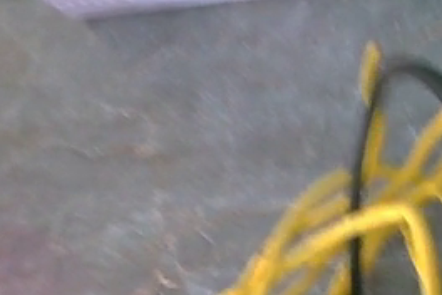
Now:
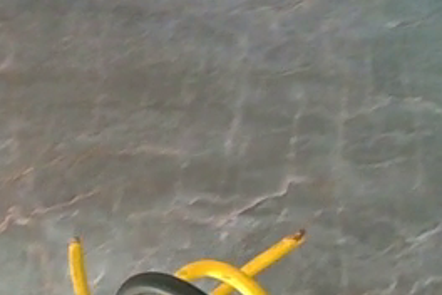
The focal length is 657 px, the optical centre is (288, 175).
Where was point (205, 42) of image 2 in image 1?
[323, 102]
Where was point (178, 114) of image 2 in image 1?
[302, 170]
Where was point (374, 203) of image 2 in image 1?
out of view
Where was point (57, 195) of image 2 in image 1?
[197, 256]
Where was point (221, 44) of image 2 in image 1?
[338, 101]
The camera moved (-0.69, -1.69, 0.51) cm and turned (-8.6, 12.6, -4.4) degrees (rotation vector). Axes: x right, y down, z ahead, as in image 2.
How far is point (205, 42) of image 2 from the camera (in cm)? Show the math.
In image 1: (323, 102)
Lens distortion: small
With the camera's turn undone = (323, 102) rotated by (8.6, -12.6, 4.4) degrees = (186, -5)
Disparity in y = -5 - 42 = -47 px
Pixels from centre = -5 - 175 = -180 px
Depth = (focal length * move down - pixels from centre * move ahead) / disparity = (657 * (-1.69) - (-180) * 0.51) / (-47) = (-1110.33 - (-91.8)) / (-47) = -1018.53 / (-47) = 21.7 cm
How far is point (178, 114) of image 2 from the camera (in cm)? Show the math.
In image 1: (302, 170)
Lens distortion: small
With the camera's turn undone = (302, 170) rotated by (8.6, -12.6, 4.4) degrees = (159, 65)
Disparity in y = 65 - 114 = -49 px
Pixels from centre = 65 - 175 = -110 px
Depth = (focal length * move down - pixels from centre * move ahead) / disparity = (657 * (-1.69) - (-110) * 0.51) / (-49) = (-1110.33 - (-56.1)) / (-49) = -1054.23 / (-49) = 21.5 cm
